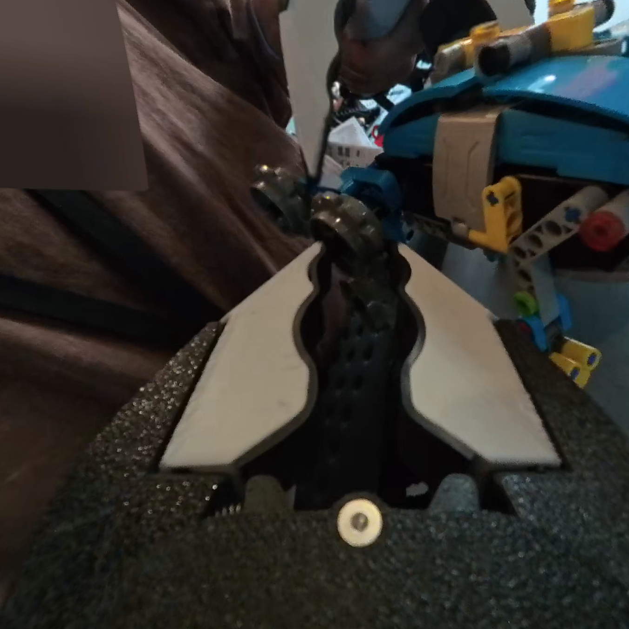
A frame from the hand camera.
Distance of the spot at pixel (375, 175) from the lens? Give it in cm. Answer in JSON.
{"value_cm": 13.8}
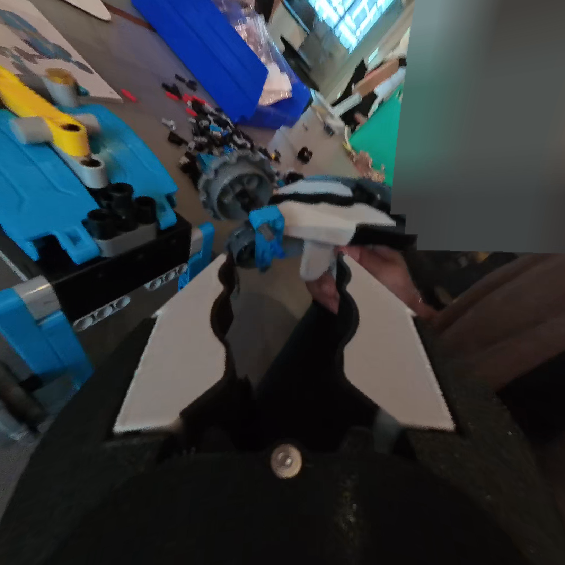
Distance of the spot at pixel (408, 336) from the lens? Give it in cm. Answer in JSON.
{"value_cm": 8.3}
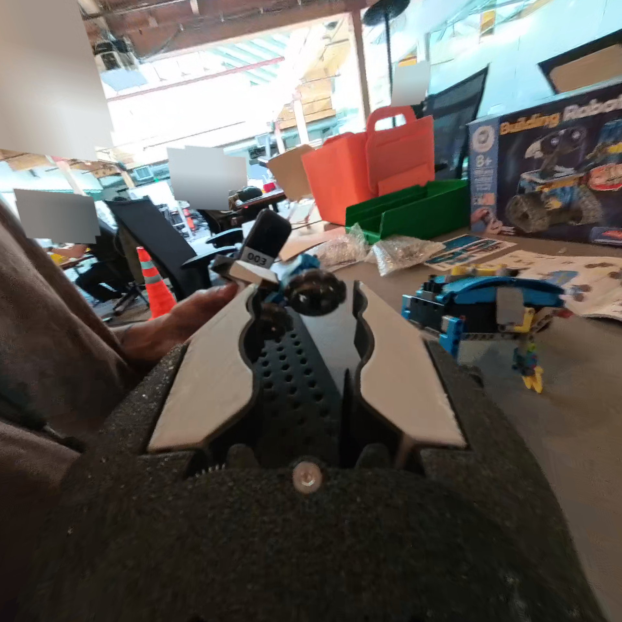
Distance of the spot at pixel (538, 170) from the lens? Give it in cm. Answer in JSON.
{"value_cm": 45.2}
